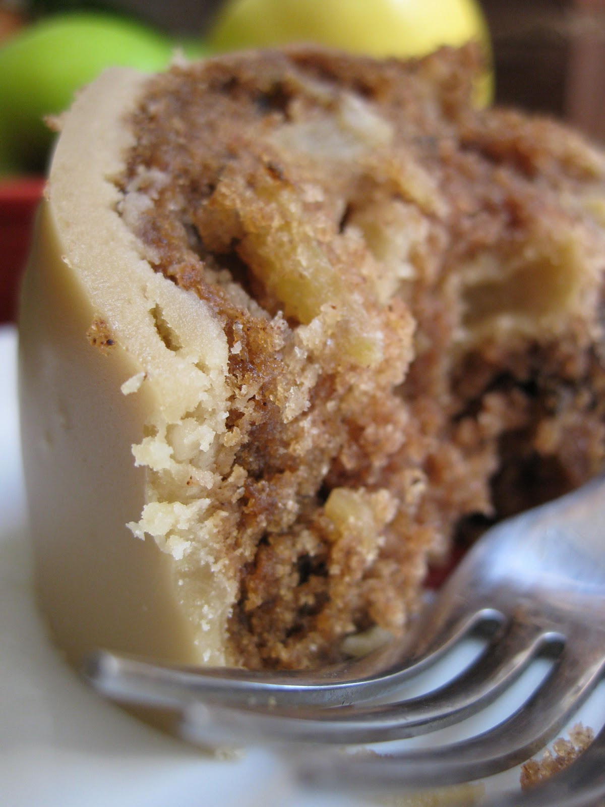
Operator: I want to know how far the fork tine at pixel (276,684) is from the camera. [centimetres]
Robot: 12 centimetres
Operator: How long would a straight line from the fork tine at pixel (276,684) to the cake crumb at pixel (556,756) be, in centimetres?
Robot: 3 centimetres
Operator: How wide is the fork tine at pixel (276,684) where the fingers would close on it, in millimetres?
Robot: 3 millimetres
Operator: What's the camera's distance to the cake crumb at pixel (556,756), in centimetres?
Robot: 12 centimetres
